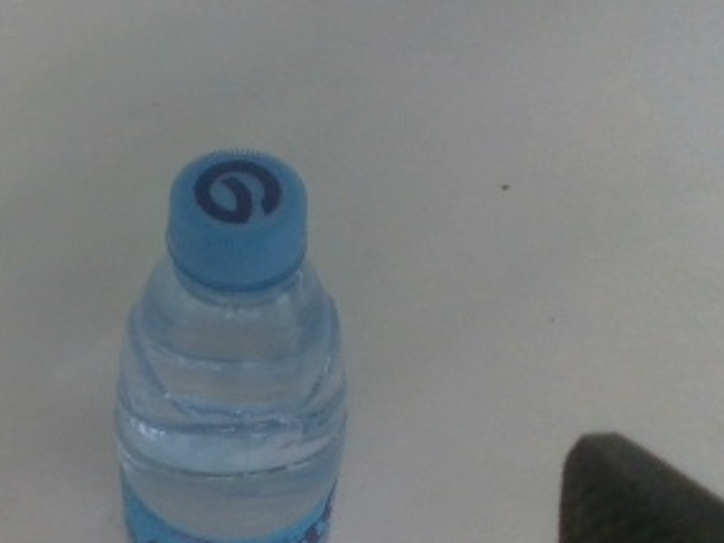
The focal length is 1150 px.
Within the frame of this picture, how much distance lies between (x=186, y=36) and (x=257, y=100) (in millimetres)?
58

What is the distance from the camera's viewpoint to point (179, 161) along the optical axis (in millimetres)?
490

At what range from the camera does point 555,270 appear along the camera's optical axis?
0.47 meters

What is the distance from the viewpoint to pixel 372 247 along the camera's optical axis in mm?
466

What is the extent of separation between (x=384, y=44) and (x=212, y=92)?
0.09 meters

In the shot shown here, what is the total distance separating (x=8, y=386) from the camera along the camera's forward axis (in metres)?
0.41

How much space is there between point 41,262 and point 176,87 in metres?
0.12

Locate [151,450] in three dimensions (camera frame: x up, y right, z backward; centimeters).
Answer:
(-4.7, -5.5, -30.0)

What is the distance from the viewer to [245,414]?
29.3 cm

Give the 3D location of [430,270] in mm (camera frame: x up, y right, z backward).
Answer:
(1, 26, -460)

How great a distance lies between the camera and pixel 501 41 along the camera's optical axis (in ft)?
1.82

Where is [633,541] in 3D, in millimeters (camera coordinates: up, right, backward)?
(-24, 23, -107)

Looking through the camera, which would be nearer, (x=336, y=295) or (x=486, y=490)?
(x=486, y=490)

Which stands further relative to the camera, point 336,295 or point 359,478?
point 336,295

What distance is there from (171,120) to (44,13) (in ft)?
0.34

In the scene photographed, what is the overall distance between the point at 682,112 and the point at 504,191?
9.4cm

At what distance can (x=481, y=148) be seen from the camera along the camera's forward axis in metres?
0.51

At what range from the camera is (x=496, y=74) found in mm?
539

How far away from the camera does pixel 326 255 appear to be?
1.513ft

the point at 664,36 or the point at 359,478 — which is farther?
the point at 664,36

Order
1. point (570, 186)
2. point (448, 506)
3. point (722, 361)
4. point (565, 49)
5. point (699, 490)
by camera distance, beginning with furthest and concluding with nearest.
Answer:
point (565, 49), point (570, 186), point (722, 361), point (448, 506), point (699, 490)

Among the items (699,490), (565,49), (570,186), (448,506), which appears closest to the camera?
(699,490)

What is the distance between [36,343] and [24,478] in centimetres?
5.8
